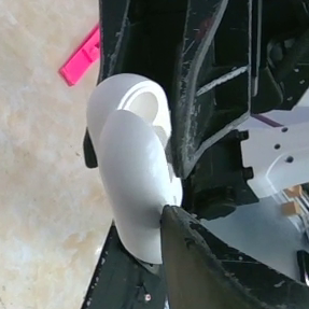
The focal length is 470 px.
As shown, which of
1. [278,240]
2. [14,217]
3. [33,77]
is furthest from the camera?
[278,240]

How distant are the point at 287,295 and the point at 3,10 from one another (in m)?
0.509

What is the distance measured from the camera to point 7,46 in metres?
0.504

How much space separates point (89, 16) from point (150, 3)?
1.524 ft

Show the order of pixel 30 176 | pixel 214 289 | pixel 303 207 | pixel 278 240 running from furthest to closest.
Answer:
pixel 303 207
pixel 278 240
pixel 30 176
pixel 214 289

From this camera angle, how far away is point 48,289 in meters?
0.452

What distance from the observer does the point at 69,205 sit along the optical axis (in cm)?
51.1

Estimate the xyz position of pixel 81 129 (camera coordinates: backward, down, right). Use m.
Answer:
(-0.566, -0.030, -0.091)

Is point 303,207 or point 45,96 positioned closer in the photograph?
point 45,96

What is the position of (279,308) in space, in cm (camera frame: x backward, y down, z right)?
(-8.0, 2.5, 2.0)

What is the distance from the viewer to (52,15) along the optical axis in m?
0.586

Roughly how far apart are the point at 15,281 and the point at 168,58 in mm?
302

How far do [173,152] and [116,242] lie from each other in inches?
15.49

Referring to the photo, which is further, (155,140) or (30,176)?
(30,176)

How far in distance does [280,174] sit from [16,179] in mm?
277

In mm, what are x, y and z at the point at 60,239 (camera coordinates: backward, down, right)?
(-486, 91, -100)

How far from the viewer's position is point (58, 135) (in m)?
0.529

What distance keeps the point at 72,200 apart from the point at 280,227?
54.2 centimetres

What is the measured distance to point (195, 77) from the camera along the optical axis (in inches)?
7.27

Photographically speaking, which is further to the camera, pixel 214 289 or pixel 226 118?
pixel 226 118

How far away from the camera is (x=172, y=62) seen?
0.676 ft

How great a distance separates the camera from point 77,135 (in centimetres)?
55.8

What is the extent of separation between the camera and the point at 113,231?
0.556 meters
